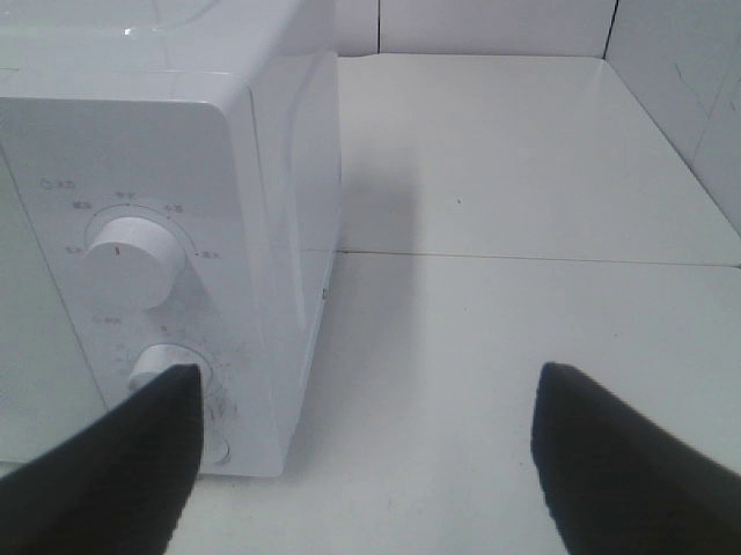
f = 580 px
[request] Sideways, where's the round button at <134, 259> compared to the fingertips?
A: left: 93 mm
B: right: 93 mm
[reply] A
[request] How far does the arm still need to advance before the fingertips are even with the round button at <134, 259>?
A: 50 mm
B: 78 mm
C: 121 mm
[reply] C
